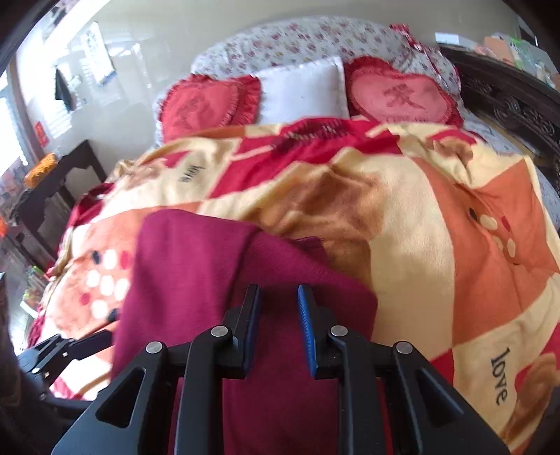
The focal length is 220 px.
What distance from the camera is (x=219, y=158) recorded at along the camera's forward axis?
1.175ft

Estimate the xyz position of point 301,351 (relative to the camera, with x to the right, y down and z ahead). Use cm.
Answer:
(1.1, 6.2, 10.4)

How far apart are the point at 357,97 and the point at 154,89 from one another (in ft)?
3.669

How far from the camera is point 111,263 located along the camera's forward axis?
250mm

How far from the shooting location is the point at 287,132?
0.349m

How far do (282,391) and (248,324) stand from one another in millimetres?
47

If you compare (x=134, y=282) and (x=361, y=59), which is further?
(x=361, y=59)

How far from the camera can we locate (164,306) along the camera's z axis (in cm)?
13.7

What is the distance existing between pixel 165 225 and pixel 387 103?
679mm

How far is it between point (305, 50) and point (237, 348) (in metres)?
0.847

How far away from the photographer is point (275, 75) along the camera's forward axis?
1.818ft

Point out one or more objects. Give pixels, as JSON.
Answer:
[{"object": "dark side table", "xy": [59, 189]}]

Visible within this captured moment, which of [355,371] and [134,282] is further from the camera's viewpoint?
[134,282]

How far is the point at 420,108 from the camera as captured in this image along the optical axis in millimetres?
464

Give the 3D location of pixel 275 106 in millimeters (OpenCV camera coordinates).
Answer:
(-15, -375, 549)

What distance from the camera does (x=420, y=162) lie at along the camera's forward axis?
0.741ft

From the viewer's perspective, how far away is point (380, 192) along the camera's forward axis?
19.6 cm
